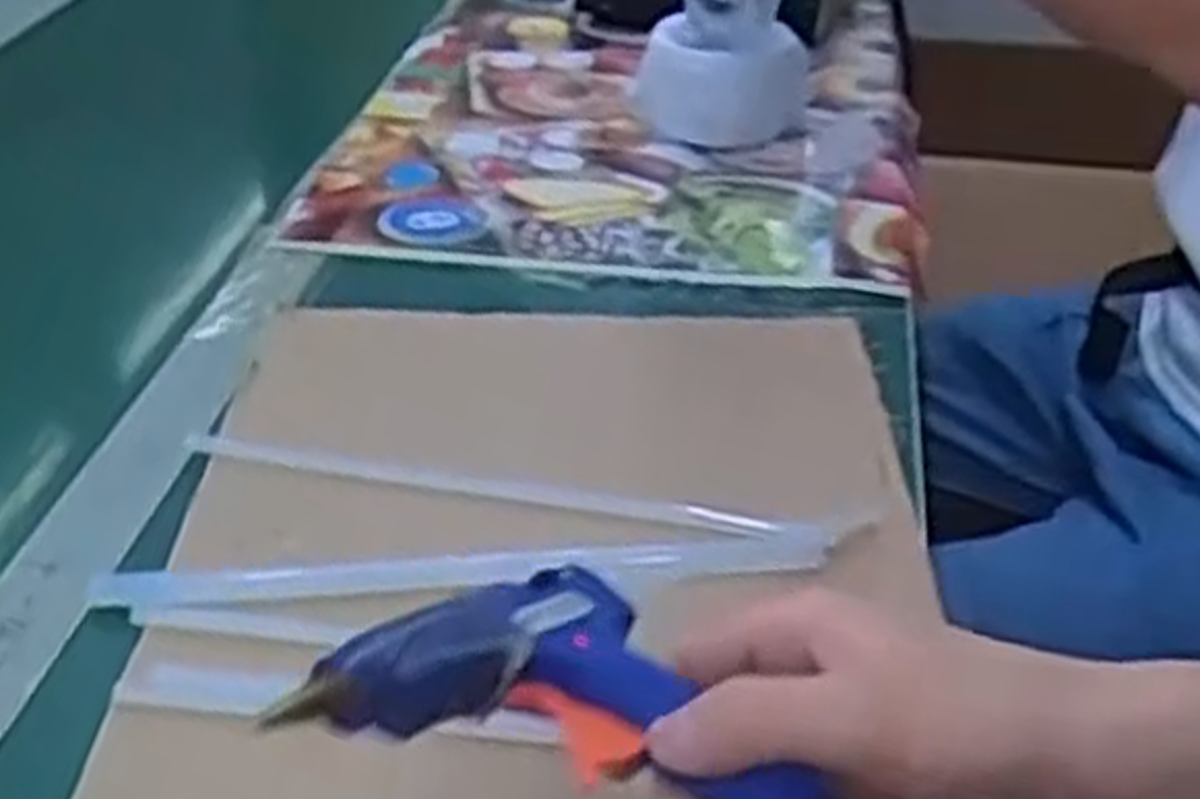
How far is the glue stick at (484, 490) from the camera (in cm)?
62.1
